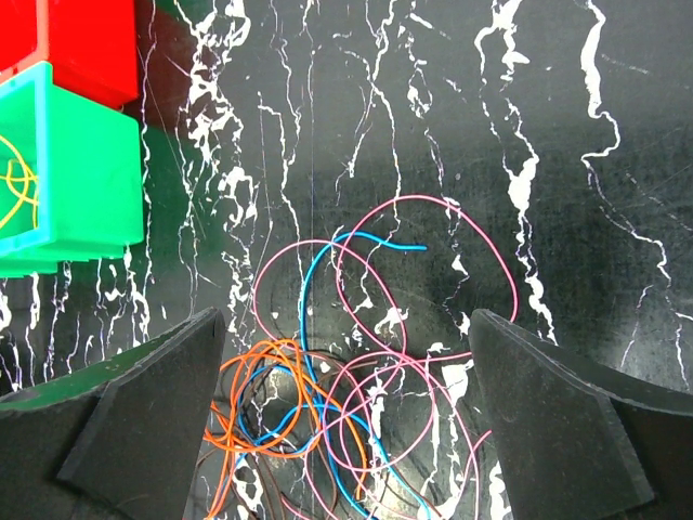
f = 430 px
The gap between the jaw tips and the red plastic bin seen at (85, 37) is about 30.9 cm.
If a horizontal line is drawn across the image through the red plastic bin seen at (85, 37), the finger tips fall below it.
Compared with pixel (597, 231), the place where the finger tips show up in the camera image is lower.
